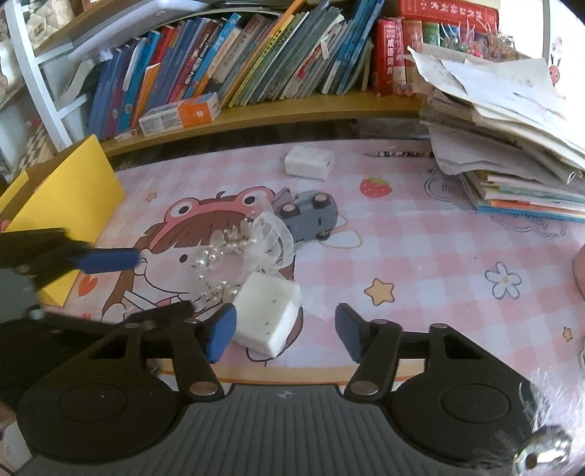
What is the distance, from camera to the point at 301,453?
37mm

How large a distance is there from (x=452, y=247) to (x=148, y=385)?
10.45 inches

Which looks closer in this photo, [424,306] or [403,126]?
[424,306]

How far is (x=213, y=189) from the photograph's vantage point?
0.35 meters

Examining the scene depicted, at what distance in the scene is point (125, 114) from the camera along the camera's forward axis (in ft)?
1.51

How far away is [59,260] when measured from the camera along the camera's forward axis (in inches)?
5.10

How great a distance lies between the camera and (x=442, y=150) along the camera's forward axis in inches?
9.61

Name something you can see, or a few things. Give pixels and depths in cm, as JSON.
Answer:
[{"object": "yellow container", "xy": [65, 204], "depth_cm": 26.4}, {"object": "speckled white eraser", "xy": [266, 314], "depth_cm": 18.4}]

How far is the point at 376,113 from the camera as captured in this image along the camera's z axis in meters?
0.38

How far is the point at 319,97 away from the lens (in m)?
0.43

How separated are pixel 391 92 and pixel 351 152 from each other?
0.17 metres

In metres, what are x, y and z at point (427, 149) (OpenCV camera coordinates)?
(0.213, -0.138, 0.343)

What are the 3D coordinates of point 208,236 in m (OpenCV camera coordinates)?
(-0.080, -0.008, 0.290)

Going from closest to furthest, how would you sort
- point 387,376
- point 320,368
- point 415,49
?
1. point 387,376
2. point 320,368
3. point 415,49

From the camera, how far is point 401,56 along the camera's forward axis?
0.35 m

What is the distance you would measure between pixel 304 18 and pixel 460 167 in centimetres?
33.1

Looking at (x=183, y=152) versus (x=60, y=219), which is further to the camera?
(x=183, y=152)

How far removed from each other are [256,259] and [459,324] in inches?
7.01
